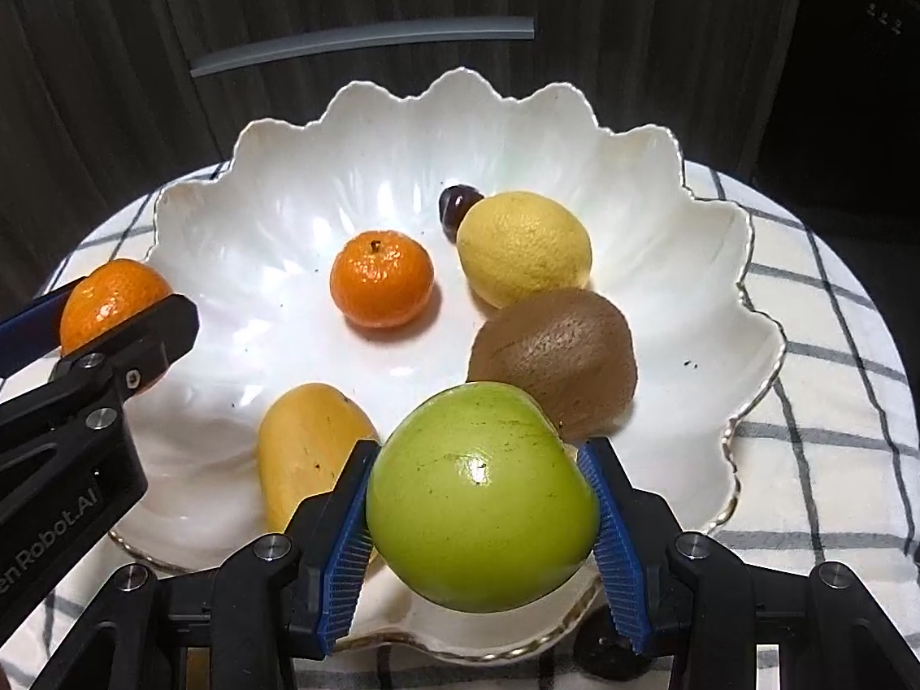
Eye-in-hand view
Q: To move the view from the lemon over to the yellow-orange fruit near (301, 449), should the frame pan left or right?
A: Left
Q: In image coordinates where x increases rightward, what sign, negative or positive, does the horizontal displacement from the small mandarin near (381, 279) to the lemon have?
A: Positive
Q: With a gradient filter shading the lower part of the frame, which of the green apple or the kiwi receives heavier shading?
A: The green apple
Q: Turn the picture a quarter turn clockwise: would the kiwi be above or below the small mandarin near (381, 279)?
A: Below
Q: If you extend the line from the yellow-orange fruit near (301, 449) through the kiwi beyond the kiwi, does it keep heading right or left horizontally?
A: Right
